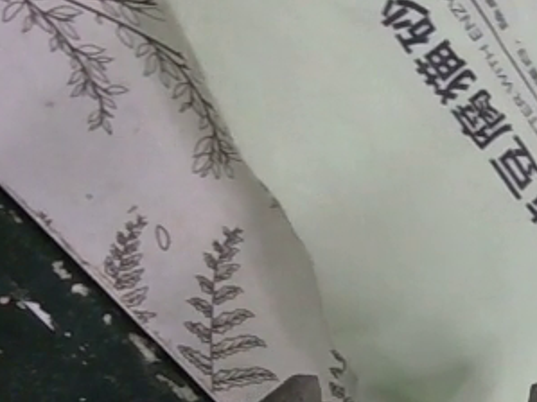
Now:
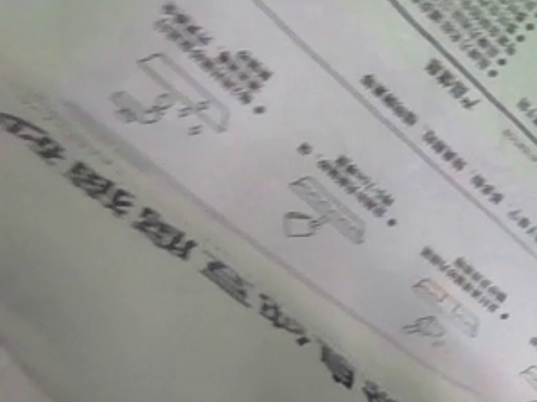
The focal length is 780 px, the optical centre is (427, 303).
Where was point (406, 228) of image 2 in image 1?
out of view
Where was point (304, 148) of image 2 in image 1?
out of view
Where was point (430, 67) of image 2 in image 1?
out of view
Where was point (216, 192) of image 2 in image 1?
out of view
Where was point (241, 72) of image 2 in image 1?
out of view
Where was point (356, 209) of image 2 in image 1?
out of view
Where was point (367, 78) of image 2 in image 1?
out of view
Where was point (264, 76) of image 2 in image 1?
out of view
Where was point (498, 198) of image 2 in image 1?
out of view
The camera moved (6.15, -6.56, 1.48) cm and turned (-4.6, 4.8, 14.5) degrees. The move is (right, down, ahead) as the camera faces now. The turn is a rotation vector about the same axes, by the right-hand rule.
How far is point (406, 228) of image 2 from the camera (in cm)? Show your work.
In image 1: out of view, so can't triangulate
Depth ≈ 21.1 cm
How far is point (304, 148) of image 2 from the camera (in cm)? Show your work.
In image 1: out of view, so can't triangulate
Depth ≈ 19.8 cm
